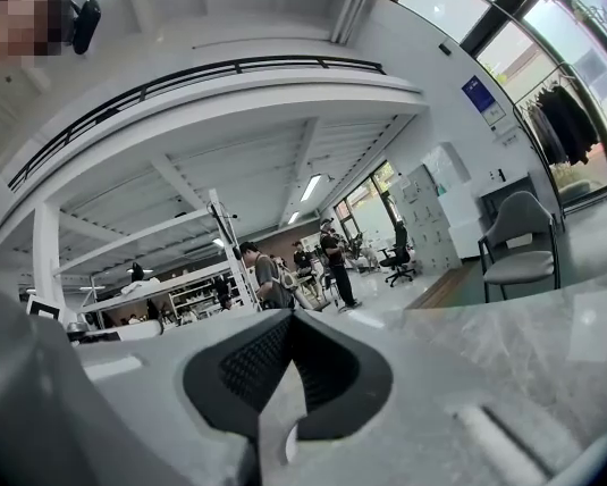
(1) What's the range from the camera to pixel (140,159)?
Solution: About 113.1 centimeters.
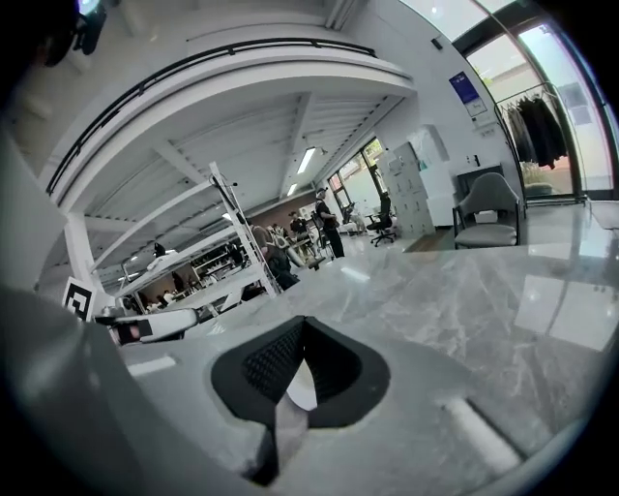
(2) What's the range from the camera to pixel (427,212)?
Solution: About 220.7 centimeters.
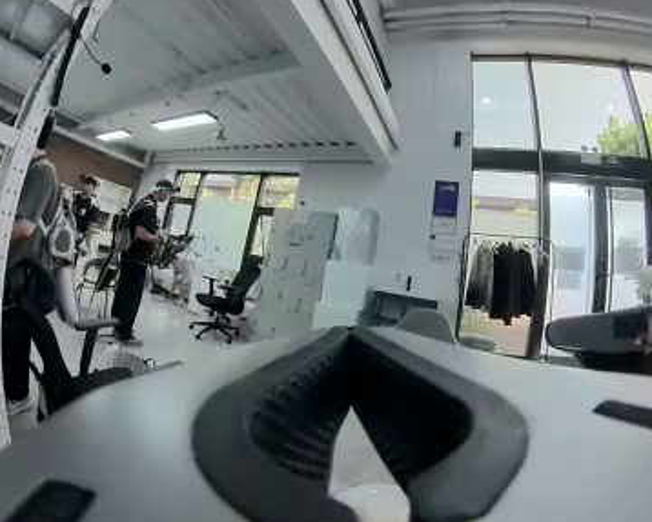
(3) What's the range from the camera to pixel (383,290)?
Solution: About 330.8 centimeters.
